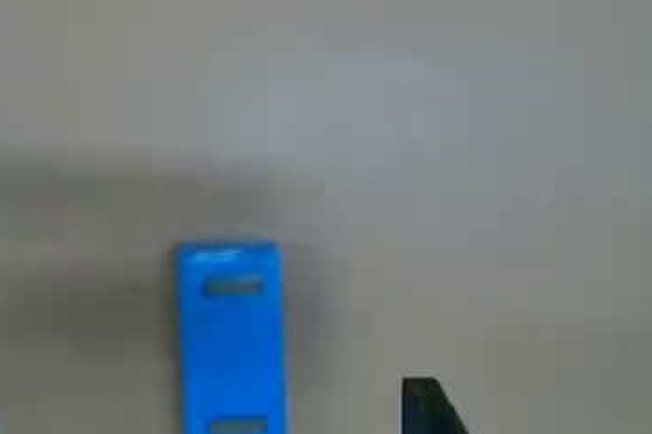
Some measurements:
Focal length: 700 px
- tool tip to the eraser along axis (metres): 0.189
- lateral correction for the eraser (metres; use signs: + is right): 0.004
